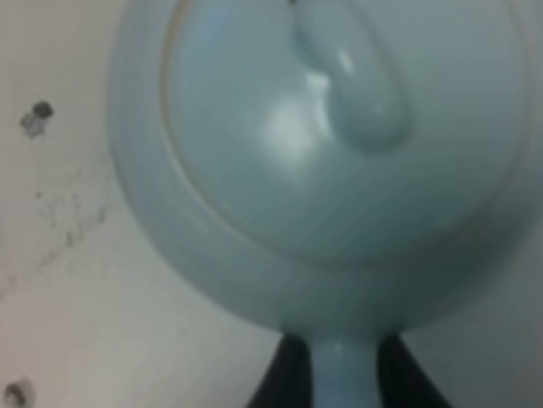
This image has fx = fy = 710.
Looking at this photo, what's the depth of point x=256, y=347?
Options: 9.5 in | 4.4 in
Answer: 9.5 in
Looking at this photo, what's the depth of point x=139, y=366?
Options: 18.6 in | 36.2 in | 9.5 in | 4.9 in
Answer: 9.5 in
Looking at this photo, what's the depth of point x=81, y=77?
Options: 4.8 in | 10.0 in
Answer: 10.0 in
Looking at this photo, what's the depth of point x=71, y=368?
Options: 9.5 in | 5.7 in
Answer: 9.5 in
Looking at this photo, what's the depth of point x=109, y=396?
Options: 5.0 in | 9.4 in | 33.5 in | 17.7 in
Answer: 9.4 in
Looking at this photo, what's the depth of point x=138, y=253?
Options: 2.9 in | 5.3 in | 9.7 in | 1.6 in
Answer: 9.7 in
